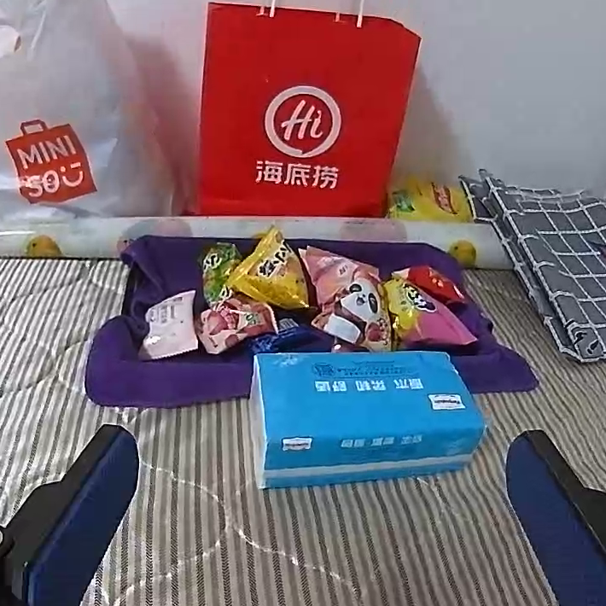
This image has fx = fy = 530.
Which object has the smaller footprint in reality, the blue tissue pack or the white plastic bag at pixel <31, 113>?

The blue tissue pack

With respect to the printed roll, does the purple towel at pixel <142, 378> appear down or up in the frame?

Down

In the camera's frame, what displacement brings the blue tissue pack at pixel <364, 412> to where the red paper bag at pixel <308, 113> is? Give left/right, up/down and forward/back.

0.043 m to the left, 0.277 m up, 0.219 m forward

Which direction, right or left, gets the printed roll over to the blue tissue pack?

Right

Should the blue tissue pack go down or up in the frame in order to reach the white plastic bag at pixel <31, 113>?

Up

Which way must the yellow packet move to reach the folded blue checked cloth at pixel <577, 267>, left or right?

Right

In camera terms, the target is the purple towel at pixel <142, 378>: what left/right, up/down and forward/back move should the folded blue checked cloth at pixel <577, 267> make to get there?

0.462 m to the left, 0.097 m down, 0.233 m back

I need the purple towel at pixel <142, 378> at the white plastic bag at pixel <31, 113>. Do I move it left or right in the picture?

Left

